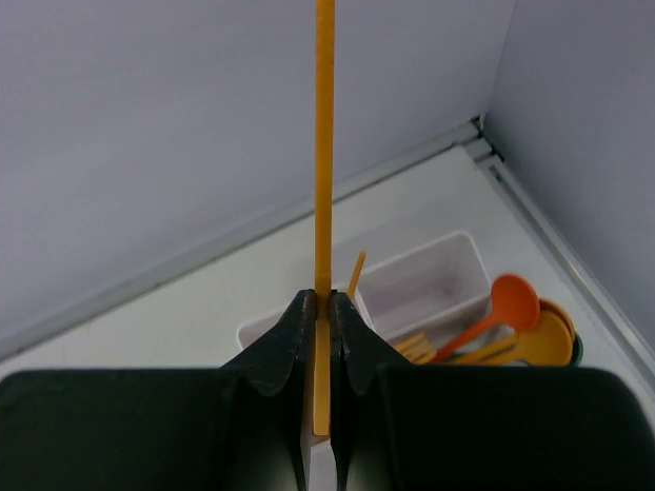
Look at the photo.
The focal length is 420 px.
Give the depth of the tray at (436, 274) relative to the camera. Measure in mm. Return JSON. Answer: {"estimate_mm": 377}
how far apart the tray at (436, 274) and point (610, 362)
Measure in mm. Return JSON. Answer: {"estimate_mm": 183}
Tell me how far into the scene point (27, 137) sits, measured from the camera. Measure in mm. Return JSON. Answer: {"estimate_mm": 302}
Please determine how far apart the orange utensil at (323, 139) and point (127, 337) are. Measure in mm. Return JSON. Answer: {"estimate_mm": 448}
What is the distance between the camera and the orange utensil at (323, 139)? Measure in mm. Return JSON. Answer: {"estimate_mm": 106}
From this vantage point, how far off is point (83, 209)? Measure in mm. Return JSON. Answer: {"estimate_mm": 384}
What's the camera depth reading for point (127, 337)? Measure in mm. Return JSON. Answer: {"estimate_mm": 468}
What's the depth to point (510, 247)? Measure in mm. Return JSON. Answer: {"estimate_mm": 441}
